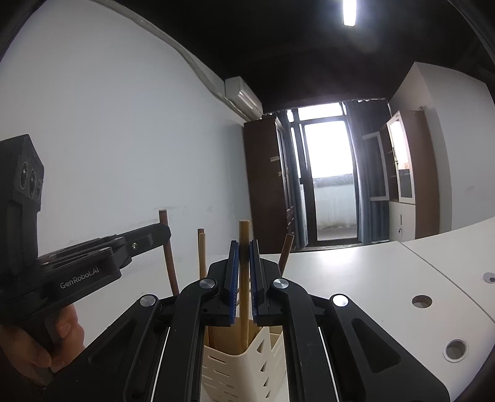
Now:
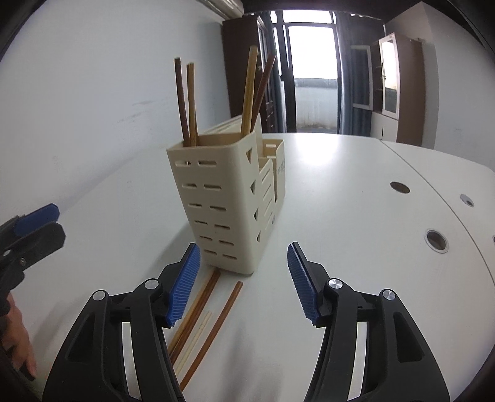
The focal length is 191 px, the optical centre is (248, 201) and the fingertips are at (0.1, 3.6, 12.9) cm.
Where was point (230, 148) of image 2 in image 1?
[239, 357]
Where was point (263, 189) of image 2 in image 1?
[276, 358]
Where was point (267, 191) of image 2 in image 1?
[279, 357]
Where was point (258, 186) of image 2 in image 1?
[269, 362]
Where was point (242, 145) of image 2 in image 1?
[250, 349]
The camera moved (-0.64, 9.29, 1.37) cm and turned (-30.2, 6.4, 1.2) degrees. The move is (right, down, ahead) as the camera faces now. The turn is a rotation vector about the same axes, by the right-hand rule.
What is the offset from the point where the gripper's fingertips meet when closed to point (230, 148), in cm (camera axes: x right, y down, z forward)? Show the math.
Match in image 1: (239, 357)
Lens distortion: too large to triangulate
Depth ≈ 14.6 cm
Right of the camera ≈ -1.4 cm
Down from the camera ≈ -4.2 cm
Offset = (right, down, depth) - fingertips = (-1.4, -4.2, 14.6) - (0.1, 3.6, 12.9) = (-1.5, -7.8, 1.7) cm
Between the fingers? no
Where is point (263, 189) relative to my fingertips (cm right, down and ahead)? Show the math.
Match in image 1: (276, 358)
Lens distortion: too large to triangulate
Depth ≈ 22.2 cm
Right of the camera = (x - centre x) × depth / focal length = (263 - 248) × 22.2 / 191 = 1.7 cm
Down from the camera = (y - centre y) × depth / focal length = (189 - 201) × 22.2 / 191 = -1.4 cm
Offset = (right, down, depth) - fingertips = (1.7, -1.4, 22.2) - (0.1, 3.6, 12.9) = (1.6, -5.0, 9.3) cm
Between the fingers? no
